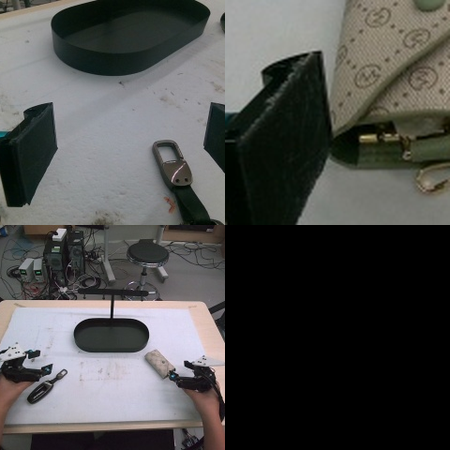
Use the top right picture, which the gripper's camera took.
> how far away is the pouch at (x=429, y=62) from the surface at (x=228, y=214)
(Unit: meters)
About 0.072 meters
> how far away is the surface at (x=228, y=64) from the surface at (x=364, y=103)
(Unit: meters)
About 0.080 meters
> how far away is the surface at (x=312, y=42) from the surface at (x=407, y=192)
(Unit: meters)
About 0.076 meters
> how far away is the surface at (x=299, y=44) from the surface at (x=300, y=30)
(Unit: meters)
About 0.008 meters
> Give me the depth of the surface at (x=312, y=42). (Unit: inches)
About 7.0 inches
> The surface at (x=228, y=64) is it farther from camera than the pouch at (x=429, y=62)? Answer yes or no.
Yes
